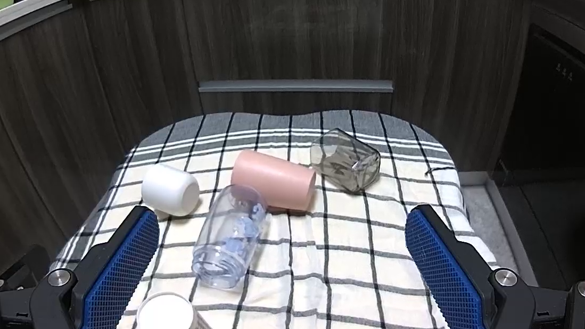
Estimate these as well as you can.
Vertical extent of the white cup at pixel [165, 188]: 0.066 m
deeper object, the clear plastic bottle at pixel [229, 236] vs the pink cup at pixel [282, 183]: the pink cup
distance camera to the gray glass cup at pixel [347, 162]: 0.461 m
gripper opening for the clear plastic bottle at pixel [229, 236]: 0.065 m
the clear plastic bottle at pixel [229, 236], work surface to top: 0.065 m
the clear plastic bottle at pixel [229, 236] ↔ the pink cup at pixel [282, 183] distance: 0.112 m
